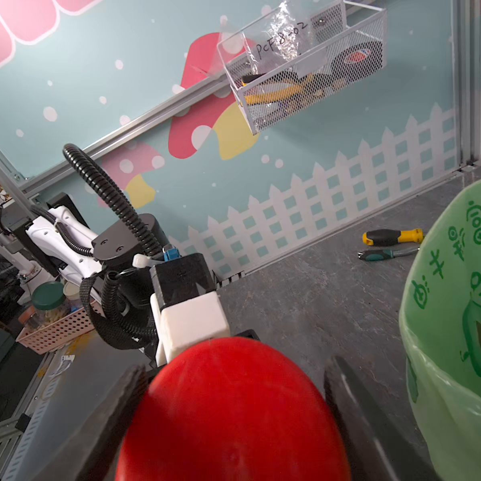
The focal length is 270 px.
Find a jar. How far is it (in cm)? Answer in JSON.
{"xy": [48, 299], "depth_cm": 73.7}
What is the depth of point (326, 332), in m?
0.489
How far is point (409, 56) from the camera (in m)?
0.590
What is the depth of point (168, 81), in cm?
56.8
